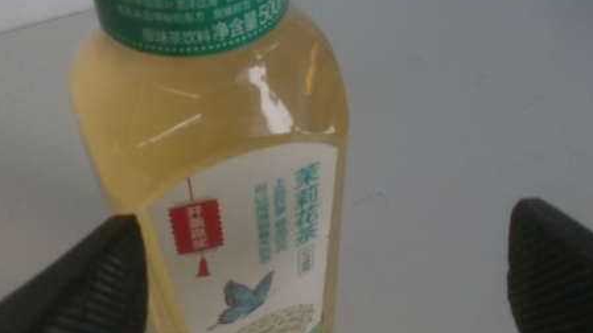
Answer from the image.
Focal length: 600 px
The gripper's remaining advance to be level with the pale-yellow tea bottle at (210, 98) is 3.5 cm.
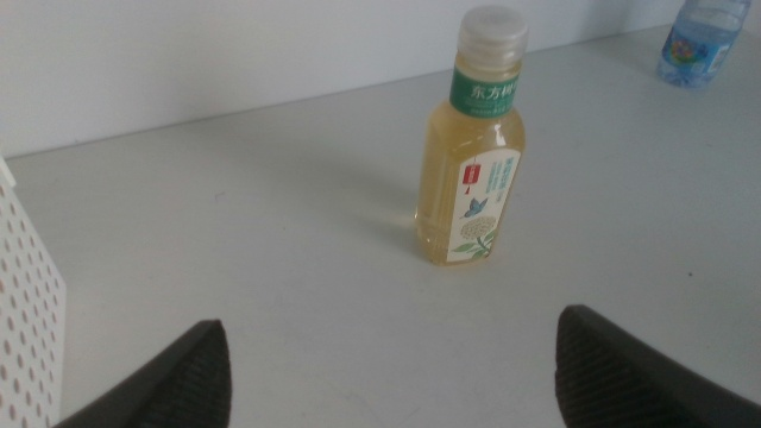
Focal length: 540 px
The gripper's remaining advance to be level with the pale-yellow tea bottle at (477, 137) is 23.0 cm.
